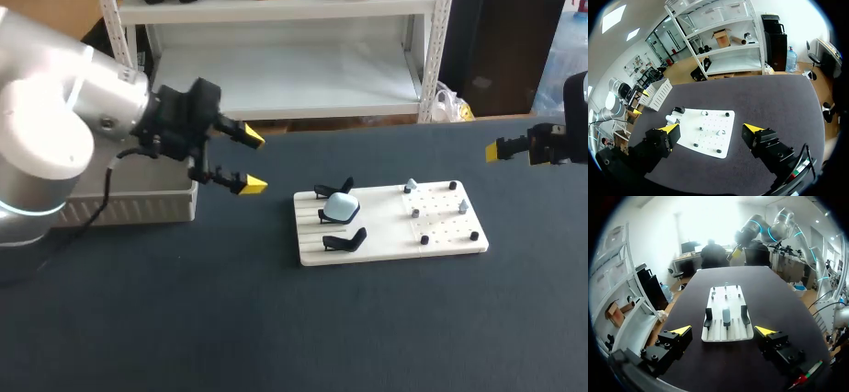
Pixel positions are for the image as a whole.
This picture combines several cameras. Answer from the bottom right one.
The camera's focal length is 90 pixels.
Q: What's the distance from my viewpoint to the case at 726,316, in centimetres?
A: 24.5 centimetres.
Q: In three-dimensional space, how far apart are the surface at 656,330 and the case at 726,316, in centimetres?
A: 149.3 centimetres.
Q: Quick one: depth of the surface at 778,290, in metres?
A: 0.401 metres.
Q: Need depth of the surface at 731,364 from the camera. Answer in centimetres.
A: 16.7 centimetres.
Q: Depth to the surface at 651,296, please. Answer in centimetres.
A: 116.1 centimetres.
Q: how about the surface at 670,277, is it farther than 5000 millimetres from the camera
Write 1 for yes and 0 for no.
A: 0
